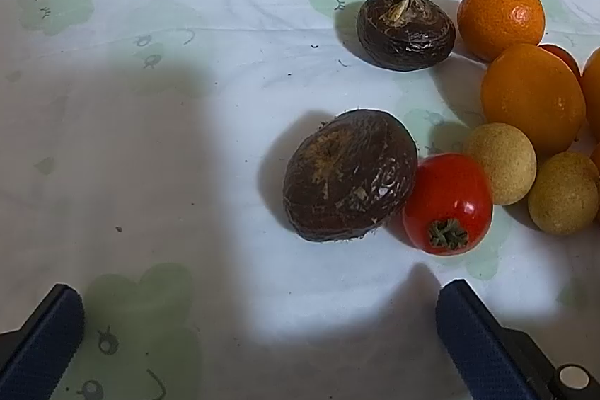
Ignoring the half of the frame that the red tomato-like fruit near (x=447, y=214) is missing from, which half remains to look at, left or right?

right

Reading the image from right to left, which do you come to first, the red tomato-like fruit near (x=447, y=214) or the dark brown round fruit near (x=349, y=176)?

the red tomato-like fruit

